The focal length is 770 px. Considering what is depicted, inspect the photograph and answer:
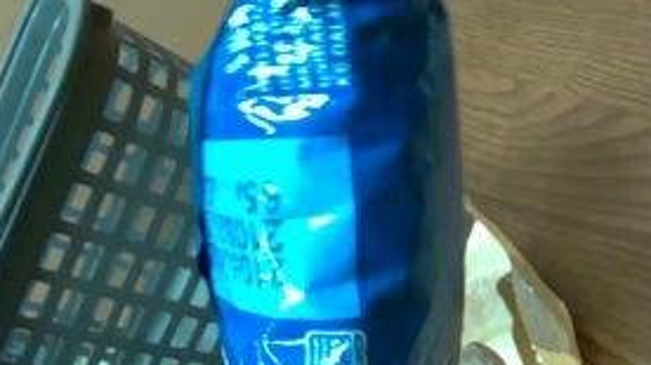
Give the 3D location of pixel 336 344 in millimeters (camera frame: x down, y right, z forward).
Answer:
(15, 1, 72)

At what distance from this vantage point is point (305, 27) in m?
0.070

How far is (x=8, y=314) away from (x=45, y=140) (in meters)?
0.123

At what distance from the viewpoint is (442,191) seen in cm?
8.0

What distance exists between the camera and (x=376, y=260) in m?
0.072

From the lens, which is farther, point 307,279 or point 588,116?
point 588,116

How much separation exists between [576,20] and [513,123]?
8.0cm

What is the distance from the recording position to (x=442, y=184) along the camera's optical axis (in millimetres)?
80

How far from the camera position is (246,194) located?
0.072 m

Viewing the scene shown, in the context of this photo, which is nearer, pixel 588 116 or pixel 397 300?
pixel 397 300

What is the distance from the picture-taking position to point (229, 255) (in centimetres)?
7.5

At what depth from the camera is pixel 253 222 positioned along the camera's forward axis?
0.238ft

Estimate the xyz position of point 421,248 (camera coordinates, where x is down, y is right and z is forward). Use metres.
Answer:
(0.006, 0.009, 0.074)

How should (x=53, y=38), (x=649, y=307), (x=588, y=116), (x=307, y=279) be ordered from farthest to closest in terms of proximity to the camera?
1. (x=53, y=38)
2. (x=588, y=116)
3. (x=649, y=307)
4. (x=307, y=279)

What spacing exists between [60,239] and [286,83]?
0.454m

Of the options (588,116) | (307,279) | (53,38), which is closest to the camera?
(307,279)

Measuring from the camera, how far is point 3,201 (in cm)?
46.2

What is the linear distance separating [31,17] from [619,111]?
47.3 centimetres

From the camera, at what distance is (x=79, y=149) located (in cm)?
46.5

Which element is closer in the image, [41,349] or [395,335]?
[395,335]

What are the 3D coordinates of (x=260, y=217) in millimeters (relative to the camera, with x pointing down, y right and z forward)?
(3, -6, 72)

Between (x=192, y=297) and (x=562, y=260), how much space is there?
0.261m

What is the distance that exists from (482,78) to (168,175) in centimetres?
24.3
